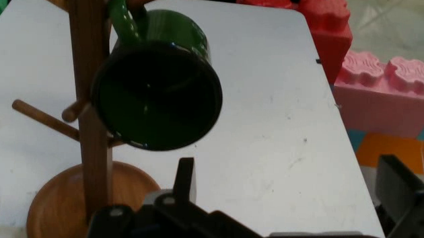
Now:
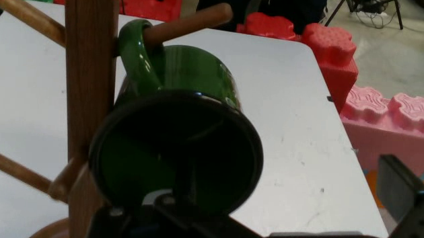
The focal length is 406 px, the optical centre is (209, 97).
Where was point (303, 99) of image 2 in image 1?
[293, 62]
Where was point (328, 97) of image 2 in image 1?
[317, 60]
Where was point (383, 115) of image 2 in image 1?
[379, 78]
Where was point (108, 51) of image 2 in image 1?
[100, 15]
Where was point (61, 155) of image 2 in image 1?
hidden
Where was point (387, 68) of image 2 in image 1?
[392, 34]
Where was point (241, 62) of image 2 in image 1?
[236, 30]
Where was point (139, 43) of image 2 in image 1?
[123, 7]
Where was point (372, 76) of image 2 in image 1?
[377, 43]
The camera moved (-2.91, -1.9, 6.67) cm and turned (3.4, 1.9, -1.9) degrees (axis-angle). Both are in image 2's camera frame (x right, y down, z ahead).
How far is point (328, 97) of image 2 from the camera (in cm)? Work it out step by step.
Same point in image 1: (317, 60)
Lens distortion: small
Corrected for the turn = (317, 60) rotated by (-3.4, -1.9, 1.9) degrees = (303, 88)
Shift in x = 303 − 328 = -25 px
Pixels from centre = 303 − 209 = 94 px
Depth = (focal length × move right − pixels from centre × move ahead) ÷ shift = (406 × (-2.91) − 94 × 6.67) ÷ (-25) = (-1181.46 − 626.98) ÷ (-25) = -1808.44 ÷ (-25) = 72.3 cm
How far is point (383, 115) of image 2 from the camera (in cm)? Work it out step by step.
Same point in image 1: (379, 78)
Lens distortion: small
Corrected for the turn = (379, 78) rotated by (-3.4, -1.9, 1.9) degrees = (363, 108)
Shift in x = 363 − 383 = -20 px
Pixels from centre = 363 − 209 = 154 px
Depth = (focal length × move right − pixels from centre × move ahead) ÷ shift = (406 × (-2.91) − 154 × 6.67) ÷ (-20) = (-1181.46 − 1027.18) ÷ (-20) = -2208.64 ÷ (-20) = 110.4 cm
